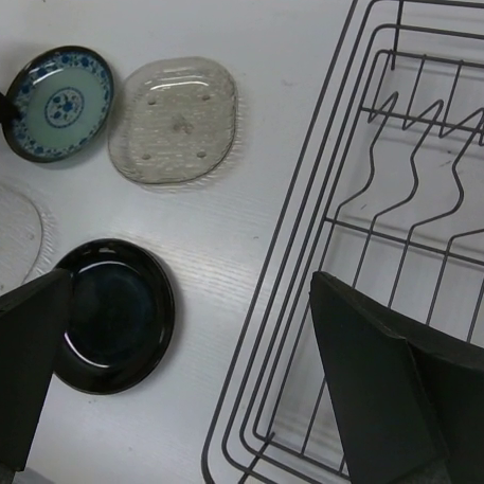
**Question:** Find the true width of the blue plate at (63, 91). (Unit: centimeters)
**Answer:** 15.0 cm

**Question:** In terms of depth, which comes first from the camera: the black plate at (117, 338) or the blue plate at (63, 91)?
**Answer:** The black plate

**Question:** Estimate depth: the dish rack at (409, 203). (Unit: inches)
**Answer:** 14.5 in

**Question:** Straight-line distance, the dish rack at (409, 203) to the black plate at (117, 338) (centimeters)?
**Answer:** 30.1 cm

